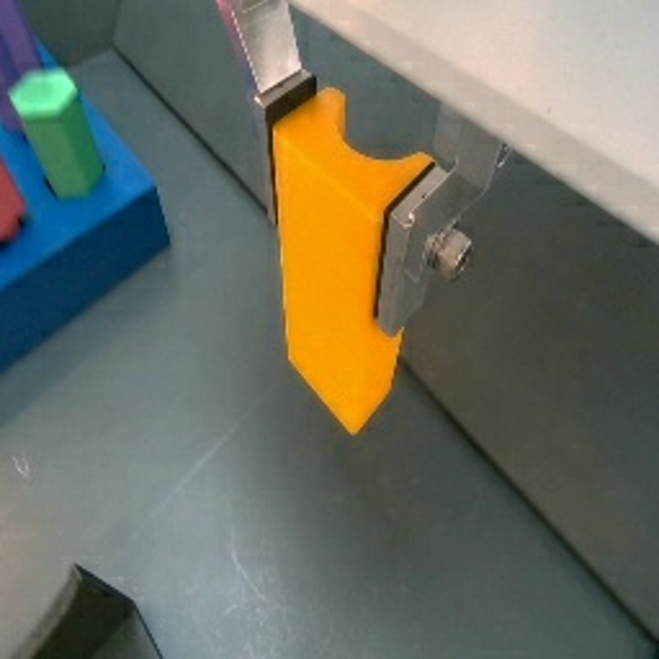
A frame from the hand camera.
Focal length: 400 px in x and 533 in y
(1) Can you tell how far the green peg at <60, 129> is from the camera, in cm?
Solution: Approx. 26.3 cm.
(2) From where this photo was taken, how far away is the spot at pixel <420, 613>, in cm?
Solution: Approx. 23.4 cm.
(3) What's the range from the camera to the spot at pixel <109, 132>, in cm?
Solution: Approx. 32.8 cm.
(4) What distance is the spot at pixel <621, 305> from the camera at, in cm?
Solution: Approx. 23.1 cm.
(5) Tell me if the spot at pixel <305, 266> is farther away than the spot at pixel <570, 269>. (yes/no)
Solution: No.
(6) What's the z-distance of the spot at pixel <297, 611> from the camera, in cm?
Solution: Approx. 23.1 cm.
